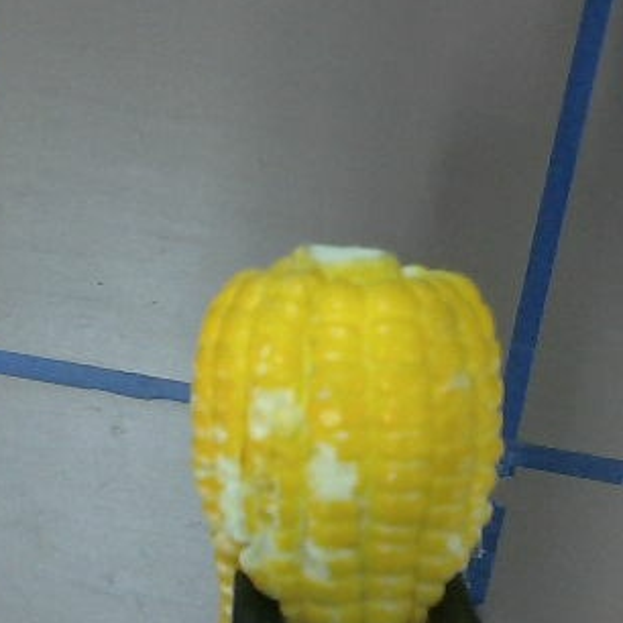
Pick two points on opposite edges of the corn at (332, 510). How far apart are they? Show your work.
Actual span ≈ 4.5 cm
Endpoints: (204, 510), (489, 510)
Span in the image = 489 − 204 = 285 px
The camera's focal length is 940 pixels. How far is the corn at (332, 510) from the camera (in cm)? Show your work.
Depth = focal length × actual span / span in the image = 940 × 4.5 / 285 = 14.8 cm
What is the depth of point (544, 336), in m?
0.361
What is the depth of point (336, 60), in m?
0.351
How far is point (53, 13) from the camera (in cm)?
35.6
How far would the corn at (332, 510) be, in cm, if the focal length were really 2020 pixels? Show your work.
Depth = focal length × actual span / span in the image = 2020 × 4.5 / 285 = 31.9 cm
